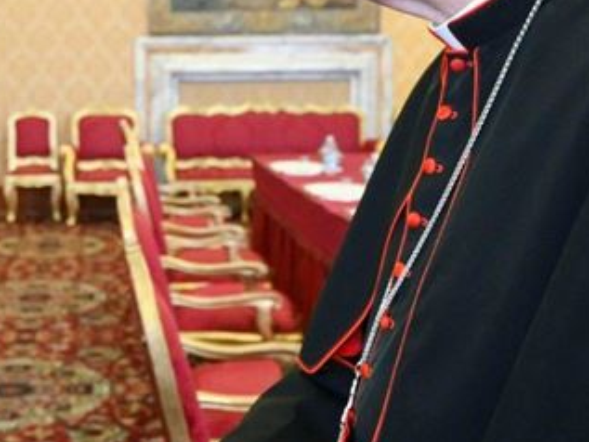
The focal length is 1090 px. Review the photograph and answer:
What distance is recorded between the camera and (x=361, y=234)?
157cm

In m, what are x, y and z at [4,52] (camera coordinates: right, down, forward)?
(-2.87, -1.67, 10.56)

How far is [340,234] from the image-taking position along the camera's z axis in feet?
14.1

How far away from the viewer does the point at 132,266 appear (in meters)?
2.59

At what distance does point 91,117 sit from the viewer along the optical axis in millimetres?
10253

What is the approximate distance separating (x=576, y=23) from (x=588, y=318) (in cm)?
35

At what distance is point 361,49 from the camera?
432 inches

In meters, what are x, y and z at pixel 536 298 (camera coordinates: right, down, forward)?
(0.23, 0.07, 1.08)

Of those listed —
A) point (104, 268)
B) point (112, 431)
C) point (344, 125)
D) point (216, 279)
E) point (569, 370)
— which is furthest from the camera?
point (344, 125)

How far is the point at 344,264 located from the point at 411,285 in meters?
0.24

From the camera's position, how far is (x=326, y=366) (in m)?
1.59

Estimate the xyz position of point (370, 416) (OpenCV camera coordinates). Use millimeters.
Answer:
(89, 233, 1322)

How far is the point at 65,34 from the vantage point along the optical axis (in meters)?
10.6

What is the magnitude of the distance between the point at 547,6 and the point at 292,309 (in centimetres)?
360

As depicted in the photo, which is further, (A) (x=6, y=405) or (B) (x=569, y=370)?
(A) (x=6, y=405)

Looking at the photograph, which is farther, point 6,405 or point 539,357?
point 6,405

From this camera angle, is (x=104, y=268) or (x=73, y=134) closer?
(x=104, y=268)

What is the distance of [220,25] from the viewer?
10.7 metres

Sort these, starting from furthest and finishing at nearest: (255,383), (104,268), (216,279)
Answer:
1. (104,268)
2. (216,279)
3. (255,383)

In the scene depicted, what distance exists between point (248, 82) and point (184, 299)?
7289 millimetres

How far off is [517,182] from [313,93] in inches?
394

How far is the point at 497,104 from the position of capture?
1.30 metres

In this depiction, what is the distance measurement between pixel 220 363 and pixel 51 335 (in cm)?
241
